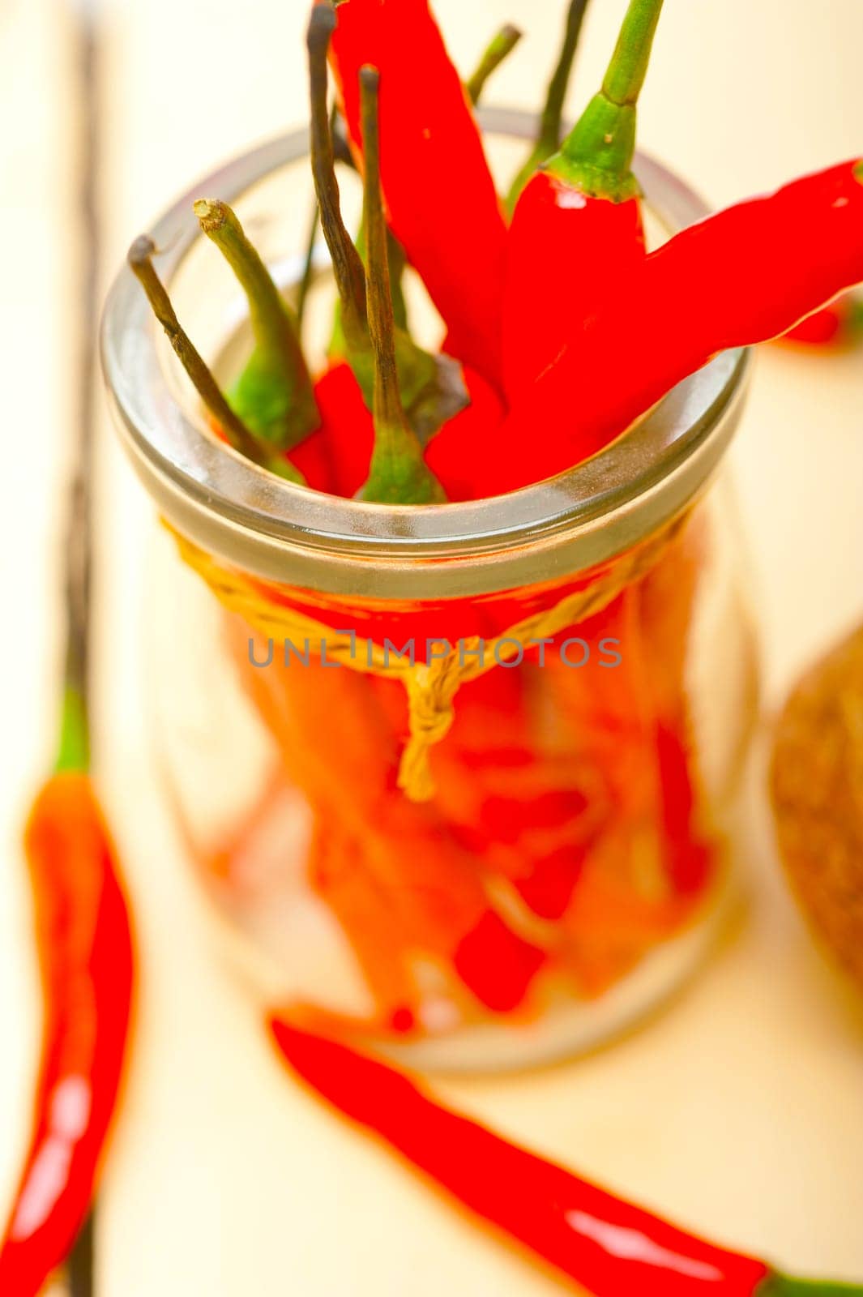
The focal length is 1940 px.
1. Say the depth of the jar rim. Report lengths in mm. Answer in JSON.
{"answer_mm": 201}
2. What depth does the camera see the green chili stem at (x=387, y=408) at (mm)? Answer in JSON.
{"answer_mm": 197}
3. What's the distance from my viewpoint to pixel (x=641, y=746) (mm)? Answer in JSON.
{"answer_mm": 249}
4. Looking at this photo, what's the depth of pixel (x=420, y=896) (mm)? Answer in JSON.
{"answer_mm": 257}
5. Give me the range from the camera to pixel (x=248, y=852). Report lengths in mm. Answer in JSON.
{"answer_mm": 283}
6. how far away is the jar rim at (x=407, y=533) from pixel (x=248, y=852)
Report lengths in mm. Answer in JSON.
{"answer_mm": 96}
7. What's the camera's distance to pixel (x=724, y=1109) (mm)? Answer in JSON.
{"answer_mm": 266}
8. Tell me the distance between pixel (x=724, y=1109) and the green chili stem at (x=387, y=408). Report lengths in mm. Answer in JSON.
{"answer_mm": 120}
